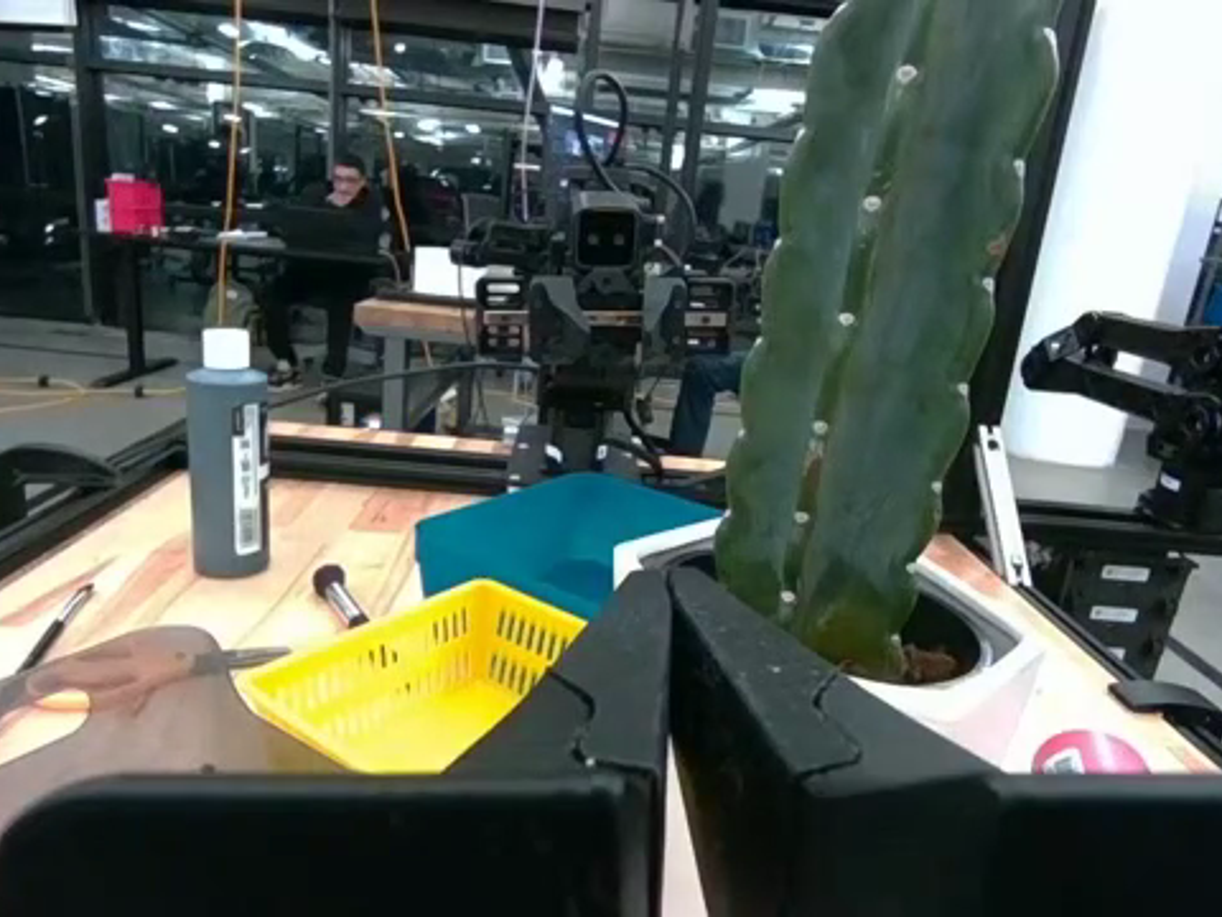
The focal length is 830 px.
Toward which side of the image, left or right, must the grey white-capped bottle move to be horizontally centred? right
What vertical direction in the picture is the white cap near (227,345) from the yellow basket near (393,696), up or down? up
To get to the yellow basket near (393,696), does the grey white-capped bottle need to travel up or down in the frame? down
